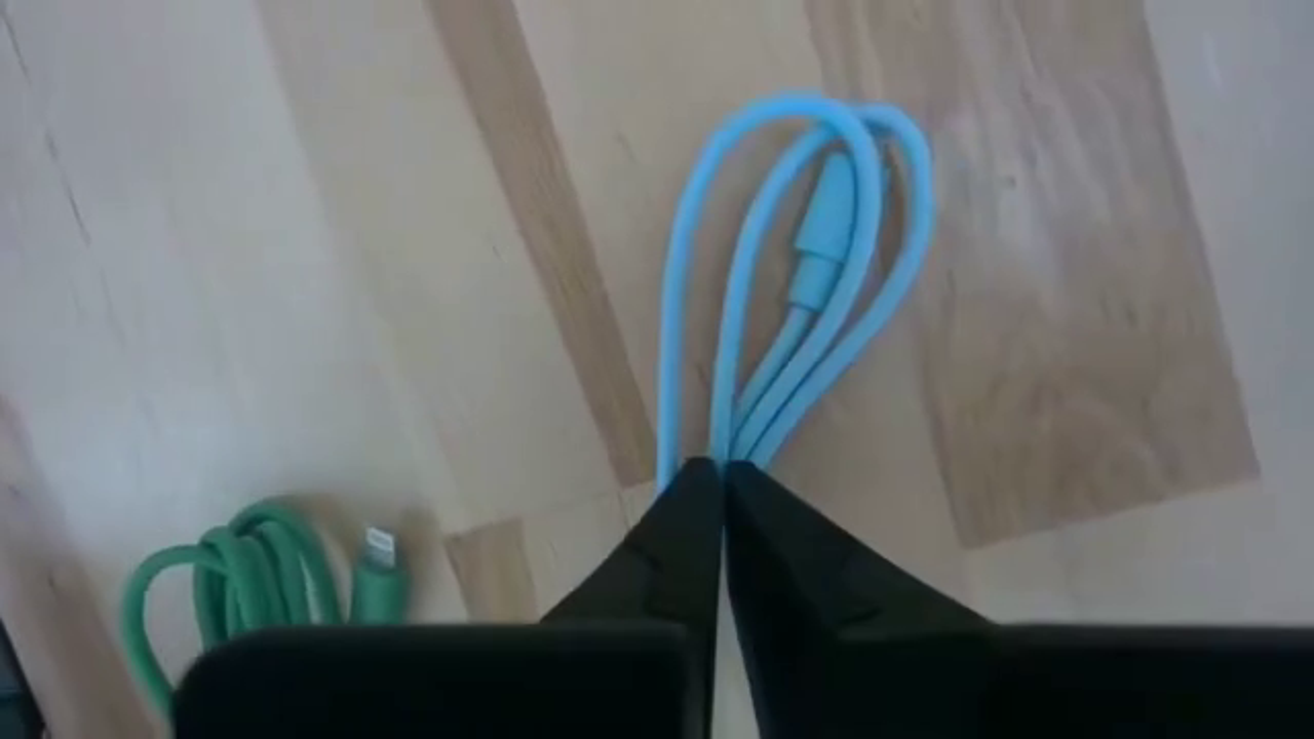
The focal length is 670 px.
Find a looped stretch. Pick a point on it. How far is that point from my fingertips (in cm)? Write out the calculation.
Where the fingertips would meet: pixel (721, 487), depth ≈ 10.9 cm
Looped stretch: pixel (809, 356), depth ≈ 9.7 cm
Ahead = object depth - fingertip depth = 9.7 - 10.9 = -1.2 cm
Right of the fingertips ≈ 1.2 cm
Down from the fingertips ≈ -2.1 cm
Distance = sqrt(ahead^2 + right^2 + down^2) = sqrt((-1.2)^2 + 1.2^2 + (-2.1)^2) = 2.7 cm
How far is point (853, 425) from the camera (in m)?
0.101
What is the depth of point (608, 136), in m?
0.100
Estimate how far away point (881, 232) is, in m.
0.095
